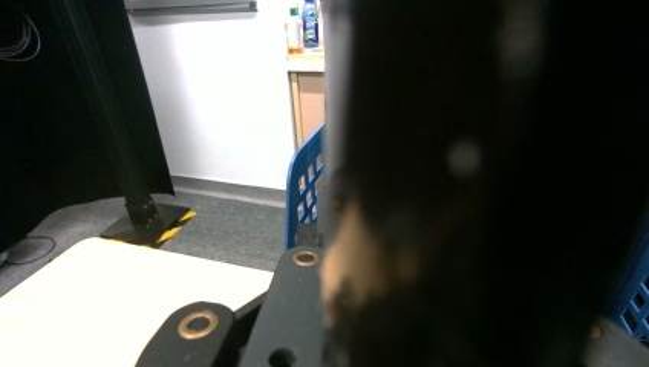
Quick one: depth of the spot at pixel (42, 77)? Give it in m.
It's 1.29 m away.

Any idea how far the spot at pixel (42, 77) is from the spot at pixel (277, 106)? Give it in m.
About 0.92 m.

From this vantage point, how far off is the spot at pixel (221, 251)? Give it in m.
The depth is 1.43 m.

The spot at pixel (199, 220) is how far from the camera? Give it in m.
Its depth is about 1.63 m.

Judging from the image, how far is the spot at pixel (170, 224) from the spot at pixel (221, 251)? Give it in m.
The distance is about 0.36 m.

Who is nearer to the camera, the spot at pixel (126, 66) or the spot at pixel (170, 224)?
I'd say the spot at pixel (126, 66).

